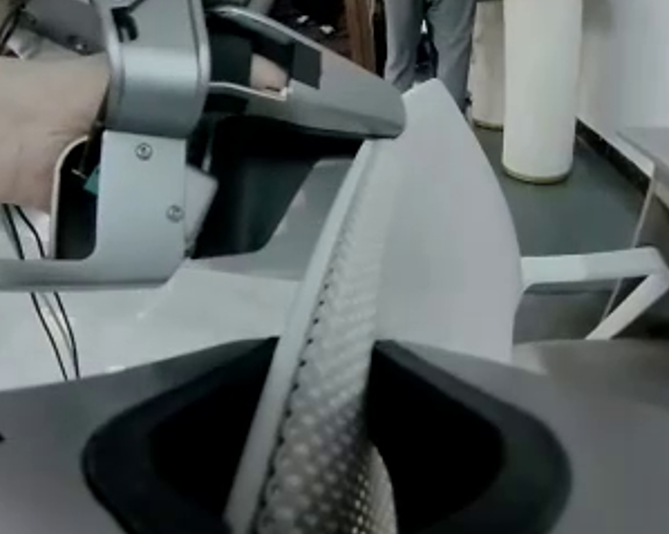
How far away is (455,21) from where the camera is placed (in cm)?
102.2

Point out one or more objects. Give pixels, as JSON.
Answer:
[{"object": "chair", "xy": [435, 217]}]

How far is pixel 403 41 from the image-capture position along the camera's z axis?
3.753 feet

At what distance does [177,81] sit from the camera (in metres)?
0.077

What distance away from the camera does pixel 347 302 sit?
0.102 meters

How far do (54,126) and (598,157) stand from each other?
167.1cm

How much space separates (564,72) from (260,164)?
1205 millimetres

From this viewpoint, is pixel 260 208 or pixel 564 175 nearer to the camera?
pixel 260 208

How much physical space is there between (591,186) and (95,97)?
140.2 cm

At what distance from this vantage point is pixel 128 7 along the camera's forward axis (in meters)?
0.065

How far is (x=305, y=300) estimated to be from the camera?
0.098 metres

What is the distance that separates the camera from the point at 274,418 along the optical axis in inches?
3.18

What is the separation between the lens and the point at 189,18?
73 mm

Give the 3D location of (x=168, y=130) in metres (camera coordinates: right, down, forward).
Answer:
(-0.049, -0.038, 0.087)

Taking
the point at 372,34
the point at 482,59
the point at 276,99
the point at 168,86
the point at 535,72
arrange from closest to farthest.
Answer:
1. the point at 168,86
2. the point at 276,99
3. the point at 535,72
4. the point at 482,59
5. the point at 372,34

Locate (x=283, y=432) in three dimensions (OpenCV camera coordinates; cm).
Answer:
(-1.2, 4.0, 8.1)

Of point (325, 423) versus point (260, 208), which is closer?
point (325, 423)

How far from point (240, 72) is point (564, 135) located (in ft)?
4.219
